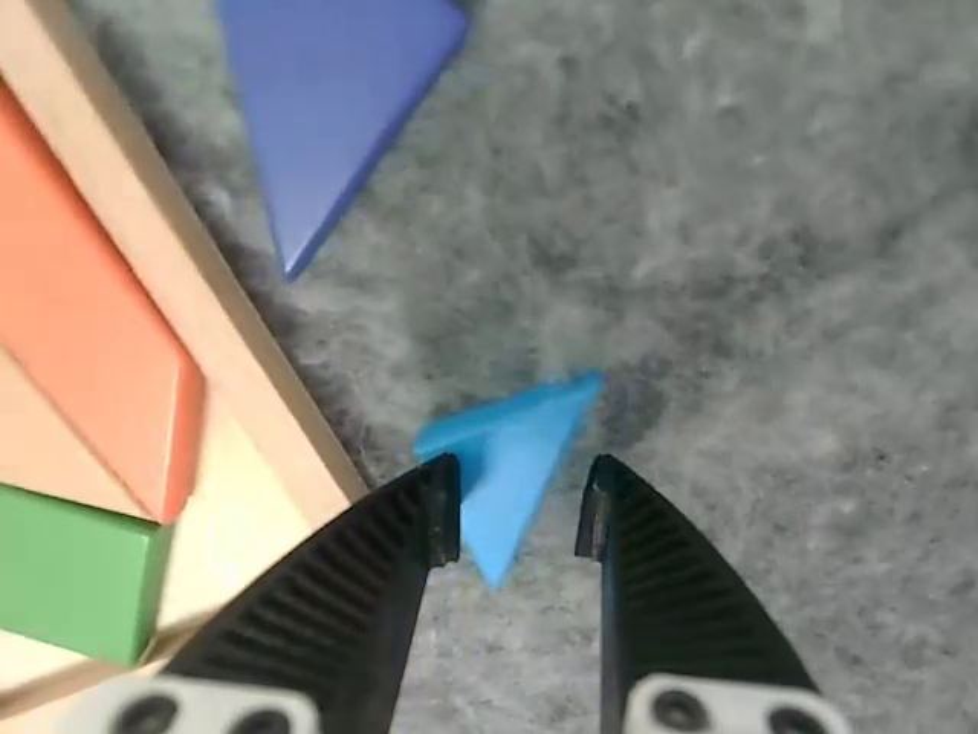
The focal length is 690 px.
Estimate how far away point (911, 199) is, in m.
0.107
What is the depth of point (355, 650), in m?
0.083
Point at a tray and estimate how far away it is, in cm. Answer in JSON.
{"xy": [153, 230], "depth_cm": 10.9}
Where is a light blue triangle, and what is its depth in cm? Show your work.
Pixel: (503, 467)
Endpoints: (433, 423), (547, 481)
Apparent span = √((547 - 433)² + (481 - 423)²) = 128 px
Actual span ≈ 2.3 cm
Distance from the camera = focal length · actual span / apparent span = 690 · 2.3 / 128 = 12.4 cm
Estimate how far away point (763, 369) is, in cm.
11.9
